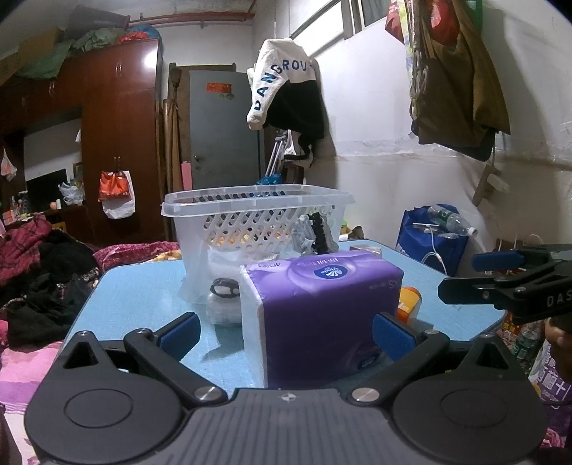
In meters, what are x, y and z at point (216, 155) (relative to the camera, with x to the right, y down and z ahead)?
(-0.736, -1.045, 2.658)

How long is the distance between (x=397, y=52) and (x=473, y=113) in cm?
61.3

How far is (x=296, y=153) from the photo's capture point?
5.232ft

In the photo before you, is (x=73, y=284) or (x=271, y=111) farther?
(x=271, y=111)

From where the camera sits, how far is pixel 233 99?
2515 mm

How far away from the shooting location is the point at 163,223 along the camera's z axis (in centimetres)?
237.0

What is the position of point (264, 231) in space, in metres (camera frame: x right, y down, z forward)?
(-0.028, -0.029, 0.354)

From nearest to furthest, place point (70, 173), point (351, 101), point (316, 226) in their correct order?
point (316, 226) → point (351, 101) → point (70, 173)

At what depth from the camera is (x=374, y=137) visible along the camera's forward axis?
1092mm

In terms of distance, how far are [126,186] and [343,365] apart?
8.158 feet

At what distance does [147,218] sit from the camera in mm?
2284

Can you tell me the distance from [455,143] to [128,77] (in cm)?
265.1

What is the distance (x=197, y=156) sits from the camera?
2.575 metres

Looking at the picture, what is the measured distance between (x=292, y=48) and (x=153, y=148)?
5.076 feet

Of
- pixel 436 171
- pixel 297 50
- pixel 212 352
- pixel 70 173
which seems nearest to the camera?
pixel 212 352

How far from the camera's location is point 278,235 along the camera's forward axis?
1.193 ft

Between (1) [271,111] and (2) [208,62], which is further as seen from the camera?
(2) [208,62]

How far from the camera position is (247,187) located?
503 mm

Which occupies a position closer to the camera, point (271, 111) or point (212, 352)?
point (212, 352)

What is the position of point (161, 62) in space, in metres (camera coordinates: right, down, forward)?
(-1.315, -2.018, 2.046)

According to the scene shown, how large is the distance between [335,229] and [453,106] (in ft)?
1.581

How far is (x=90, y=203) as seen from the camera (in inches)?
79.53

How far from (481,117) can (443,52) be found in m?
0.206
